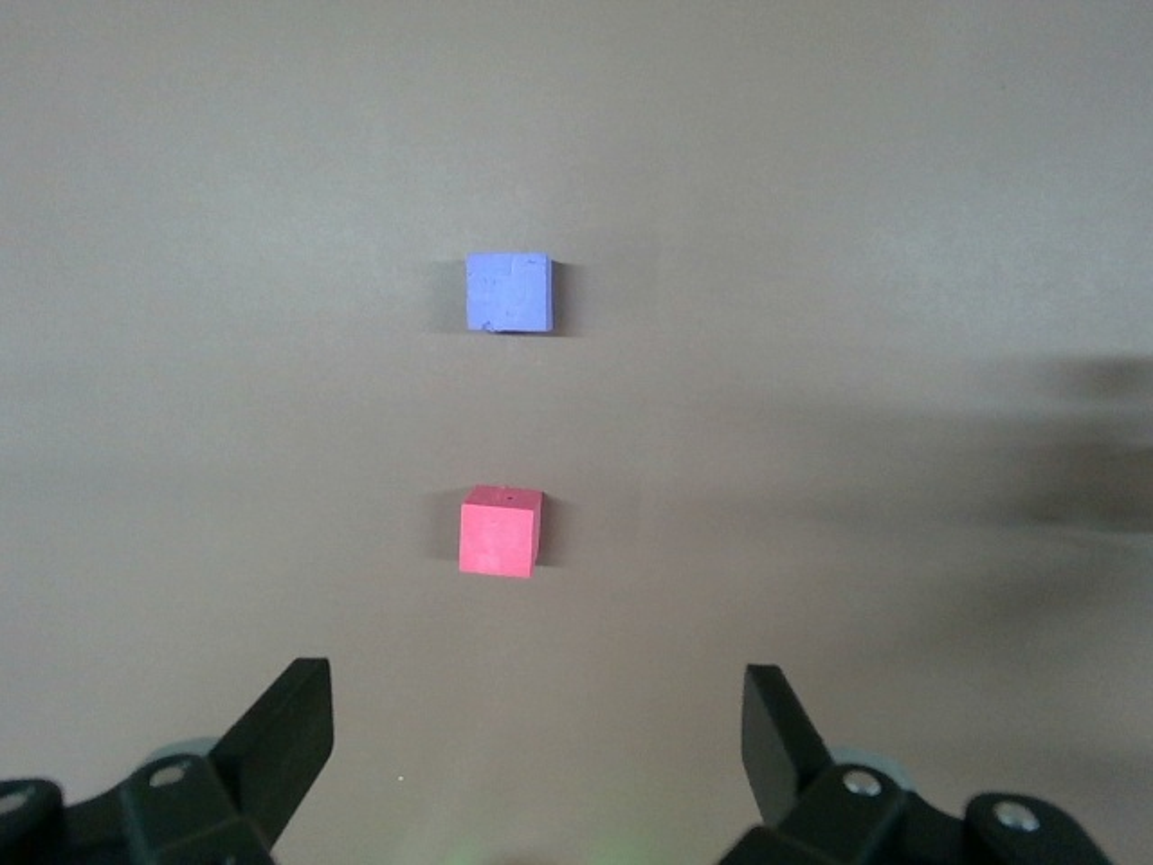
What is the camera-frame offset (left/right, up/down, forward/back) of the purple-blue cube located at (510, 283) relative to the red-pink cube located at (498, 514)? 0.014 m to the right, 0.181 m up and 0.035 m back
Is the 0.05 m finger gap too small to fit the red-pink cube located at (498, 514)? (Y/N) Y
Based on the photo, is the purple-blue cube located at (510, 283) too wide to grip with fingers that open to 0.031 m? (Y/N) Y
